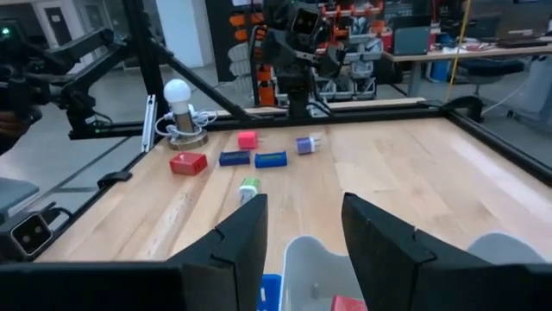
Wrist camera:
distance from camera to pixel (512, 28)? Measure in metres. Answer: That's 2.237 m.
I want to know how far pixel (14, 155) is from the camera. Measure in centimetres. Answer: 291.4 cm from the camera.
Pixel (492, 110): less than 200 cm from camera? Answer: No
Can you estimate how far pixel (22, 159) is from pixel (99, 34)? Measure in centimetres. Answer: Somewhere around 300.9 cm.
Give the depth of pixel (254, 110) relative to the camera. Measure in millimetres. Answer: Approximately 841 mm.
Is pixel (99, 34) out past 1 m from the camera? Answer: No
